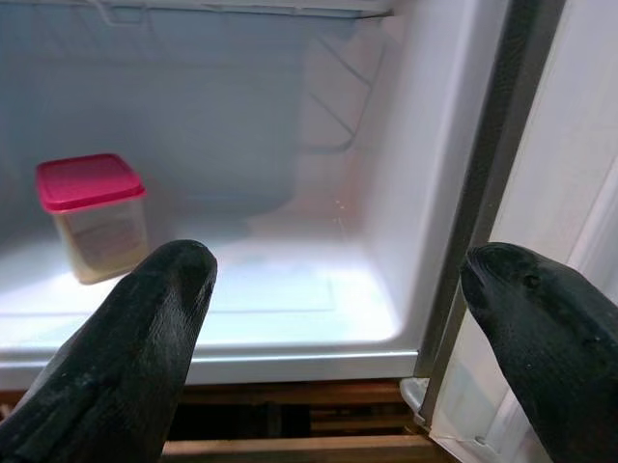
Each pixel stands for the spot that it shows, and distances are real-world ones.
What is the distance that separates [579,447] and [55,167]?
32.6 cm

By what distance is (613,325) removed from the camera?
0.202ft

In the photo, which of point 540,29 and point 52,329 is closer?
point 540,29

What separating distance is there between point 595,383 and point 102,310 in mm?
81

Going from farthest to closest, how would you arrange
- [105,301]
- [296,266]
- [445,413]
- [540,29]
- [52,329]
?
[296,266]
[52,329]
[445,413]
[540,29]
[105,301]

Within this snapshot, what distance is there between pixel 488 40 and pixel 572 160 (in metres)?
0.063

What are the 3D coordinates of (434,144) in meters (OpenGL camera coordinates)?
(0.057, 0.036, -0.178)

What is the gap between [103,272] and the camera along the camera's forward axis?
26.9cm

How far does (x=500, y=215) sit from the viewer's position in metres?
0.144

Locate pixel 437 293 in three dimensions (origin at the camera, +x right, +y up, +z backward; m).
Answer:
(0.066, -0.036, -0.200)

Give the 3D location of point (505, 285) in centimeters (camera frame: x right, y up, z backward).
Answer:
(4.2, -1.3, -8.2)

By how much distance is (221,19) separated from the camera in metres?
0.311

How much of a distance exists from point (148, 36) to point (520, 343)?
0.342 m

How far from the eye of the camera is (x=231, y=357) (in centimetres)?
22.1

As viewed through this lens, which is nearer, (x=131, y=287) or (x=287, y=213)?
(x=131, y=287)

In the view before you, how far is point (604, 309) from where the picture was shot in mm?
64

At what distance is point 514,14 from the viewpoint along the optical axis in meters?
0.135

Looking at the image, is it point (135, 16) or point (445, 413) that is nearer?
point (445, 413)

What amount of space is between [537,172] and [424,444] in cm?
17.0

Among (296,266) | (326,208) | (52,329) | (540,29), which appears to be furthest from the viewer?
(326,208)

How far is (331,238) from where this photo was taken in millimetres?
323

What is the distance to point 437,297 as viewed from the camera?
0.656ft

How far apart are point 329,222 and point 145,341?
28.8 cm
